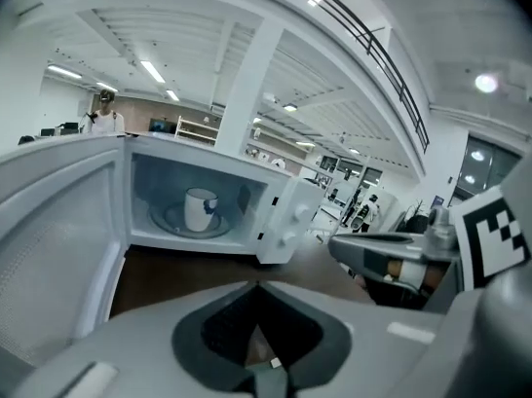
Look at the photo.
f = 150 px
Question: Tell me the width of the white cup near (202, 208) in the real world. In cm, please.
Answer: 7.0

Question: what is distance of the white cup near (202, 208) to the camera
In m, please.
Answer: 0.313

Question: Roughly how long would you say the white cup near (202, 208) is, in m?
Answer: 0.105

